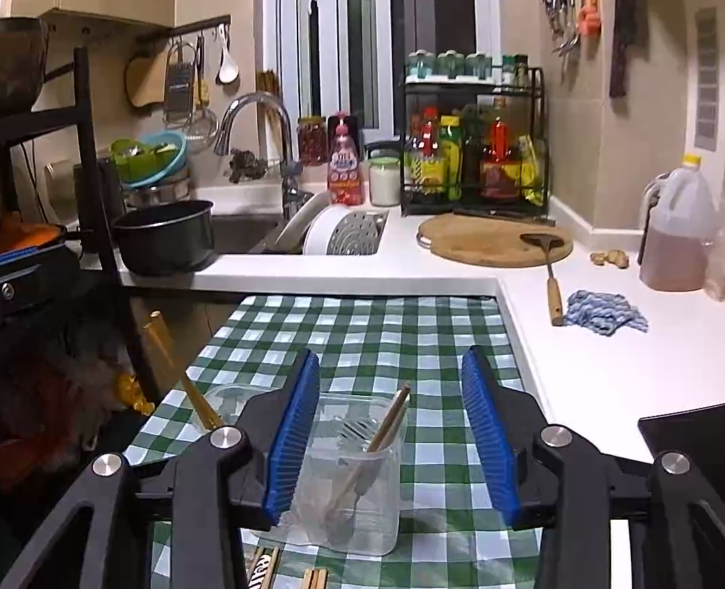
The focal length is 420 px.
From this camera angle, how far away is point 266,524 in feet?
0.231

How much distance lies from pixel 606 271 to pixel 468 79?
611 millimetres

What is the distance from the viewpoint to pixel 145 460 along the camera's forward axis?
414 millimetres

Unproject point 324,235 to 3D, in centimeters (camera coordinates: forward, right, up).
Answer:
(88.3, -8.2, 12.7)

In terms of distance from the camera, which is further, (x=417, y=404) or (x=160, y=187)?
(x=160, y=187)

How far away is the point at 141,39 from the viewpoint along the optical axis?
3.625ft

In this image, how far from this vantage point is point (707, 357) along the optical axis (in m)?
0.418

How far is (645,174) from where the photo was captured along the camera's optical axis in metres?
0.675

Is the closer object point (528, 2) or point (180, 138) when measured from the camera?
point (528, 2)

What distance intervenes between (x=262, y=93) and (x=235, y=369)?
74.9cm

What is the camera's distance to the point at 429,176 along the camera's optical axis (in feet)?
3.429

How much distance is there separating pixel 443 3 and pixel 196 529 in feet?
4.572

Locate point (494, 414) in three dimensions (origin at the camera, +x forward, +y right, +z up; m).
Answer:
(0.091, 0.030, -0.029)

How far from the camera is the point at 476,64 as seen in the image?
3.072 ft

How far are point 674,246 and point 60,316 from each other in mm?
1162

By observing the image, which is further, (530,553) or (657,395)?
(657,395)

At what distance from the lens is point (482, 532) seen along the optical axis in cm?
32.6

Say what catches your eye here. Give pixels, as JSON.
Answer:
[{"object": "clear container", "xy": [353, 478]}]
